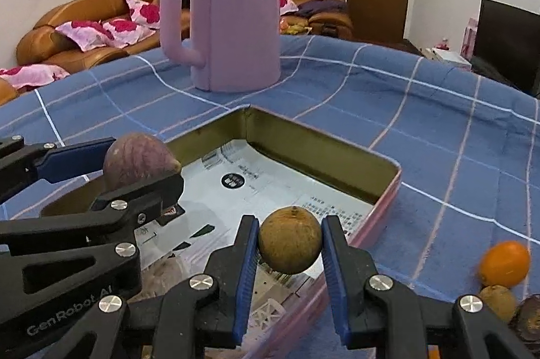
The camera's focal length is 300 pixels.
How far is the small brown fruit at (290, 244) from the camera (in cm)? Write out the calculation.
Actual size ≈ 2.6 cm
Opposite edges: (290, 205), (290, 275)
Size in pixels = 275 - 205 = 70 px
Distance from the camera = focal length * actual size / size in pixels = 300 * 2.6 / 70 = 11.1 cm
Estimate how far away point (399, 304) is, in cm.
6.4
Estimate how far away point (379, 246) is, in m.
0.193
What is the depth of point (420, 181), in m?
0.254
